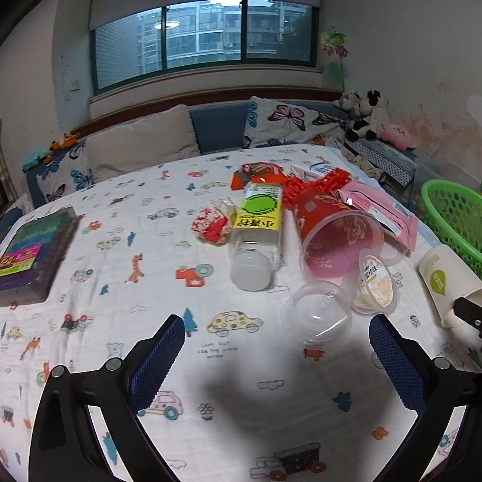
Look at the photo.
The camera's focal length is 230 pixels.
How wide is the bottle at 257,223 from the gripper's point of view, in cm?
5.5cm
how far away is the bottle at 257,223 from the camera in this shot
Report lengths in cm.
24.8cm
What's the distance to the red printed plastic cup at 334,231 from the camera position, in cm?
28.8cm
